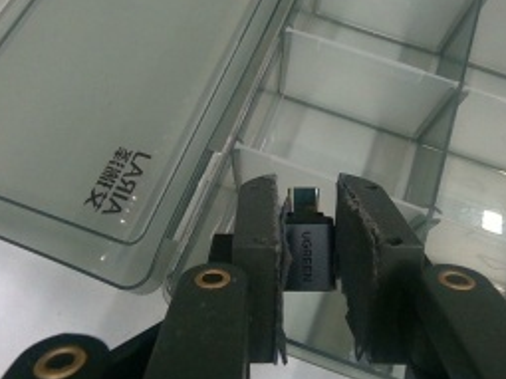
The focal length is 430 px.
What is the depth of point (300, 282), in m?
0.09
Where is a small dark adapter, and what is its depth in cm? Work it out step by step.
Position in the image: (308, 227)
Endpoints: (307, 188), (310, 289)
Apparent size = √((310 - 307)² + (289 - 188)²) = 101 px
True size ≈ 2.2 cm
Depth = focal length × true size / apparent size = 430 × 2.2 / 101 = 9.4 cm
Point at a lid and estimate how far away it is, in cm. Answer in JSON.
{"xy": [46, 145], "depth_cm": 17.5}
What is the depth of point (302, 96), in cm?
18.4
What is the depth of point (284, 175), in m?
0.14
